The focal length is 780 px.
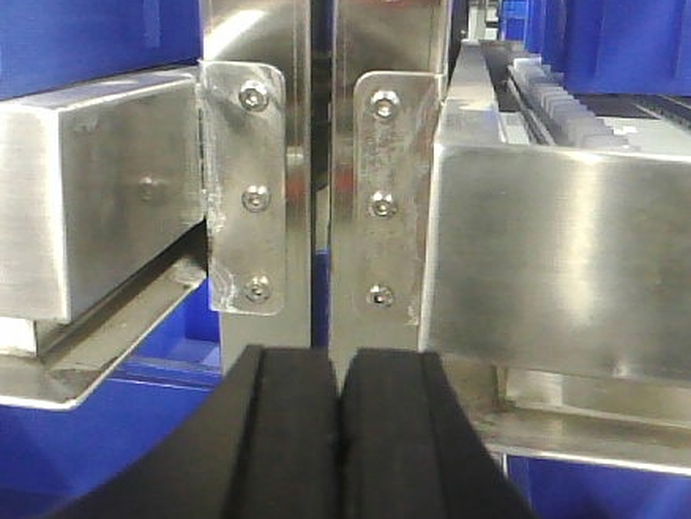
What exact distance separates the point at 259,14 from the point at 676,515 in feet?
2.71

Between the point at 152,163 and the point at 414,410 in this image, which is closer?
the point at 414,410

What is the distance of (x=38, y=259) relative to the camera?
25.7 centimetres

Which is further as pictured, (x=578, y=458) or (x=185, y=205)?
(x=185, y=205)

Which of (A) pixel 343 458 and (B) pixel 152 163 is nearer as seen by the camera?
(A) pixel 343 458

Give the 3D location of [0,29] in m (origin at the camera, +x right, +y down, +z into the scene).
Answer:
(-0.170, -0.114, 0.383)

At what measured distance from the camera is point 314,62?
1.143 feet

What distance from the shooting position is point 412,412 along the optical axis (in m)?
0.10

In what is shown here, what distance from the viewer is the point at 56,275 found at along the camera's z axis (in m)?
0.26

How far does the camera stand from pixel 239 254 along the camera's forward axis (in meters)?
0.39

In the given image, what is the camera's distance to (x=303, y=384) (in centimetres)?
10.5

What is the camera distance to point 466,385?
0.28m

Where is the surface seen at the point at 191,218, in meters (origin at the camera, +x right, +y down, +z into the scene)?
(-0.074, -0.020, 0.375)

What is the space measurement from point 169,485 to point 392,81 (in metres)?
0.29

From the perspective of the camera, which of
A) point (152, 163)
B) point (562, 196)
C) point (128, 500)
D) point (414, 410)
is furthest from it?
point (152, 163)

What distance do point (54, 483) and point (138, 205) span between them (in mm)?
726

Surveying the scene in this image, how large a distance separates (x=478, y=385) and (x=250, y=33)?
0.18 meters

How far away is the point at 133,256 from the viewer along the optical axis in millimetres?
312

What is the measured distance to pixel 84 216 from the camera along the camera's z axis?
0.27m

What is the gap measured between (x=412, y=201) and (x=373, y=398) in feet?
0.89

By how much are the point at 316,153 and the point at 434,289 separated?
14.9 centimetres

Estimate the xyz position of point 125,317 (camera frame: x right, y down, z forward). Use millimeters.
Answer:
(-95, 25, 339)

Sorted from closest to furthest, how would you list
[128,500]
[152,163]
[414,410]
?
[128,500] < [414,410] < [152,163]
